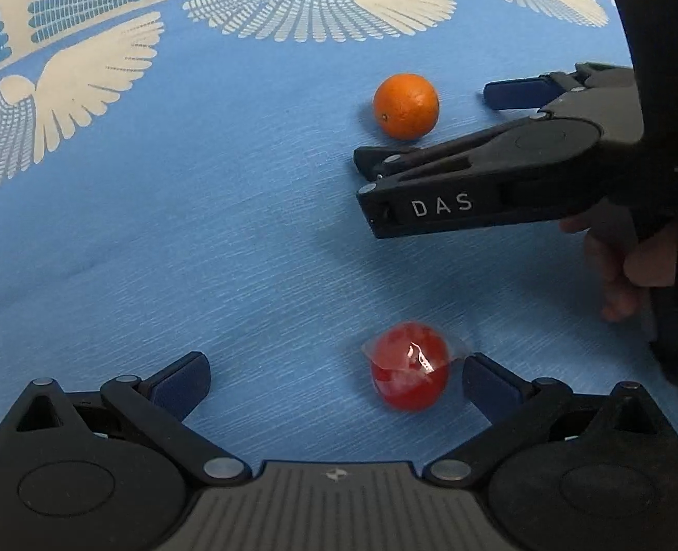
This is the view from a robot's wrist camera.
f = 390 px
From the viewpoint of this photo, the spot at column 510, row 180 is 0.099 meters away.
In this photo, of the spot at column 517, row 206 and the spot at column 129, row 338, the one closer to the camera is the spot at column 517, row 206.
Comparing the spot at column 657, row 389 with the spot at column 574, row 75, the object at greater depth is the spot at column 574, row 75.
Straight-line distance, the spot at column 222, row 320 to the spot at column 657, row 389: 0.205 meters.
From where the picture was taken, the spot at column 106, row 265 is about 0.162 meters away.
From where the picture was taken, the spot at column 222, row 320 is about 0.151 meters away.
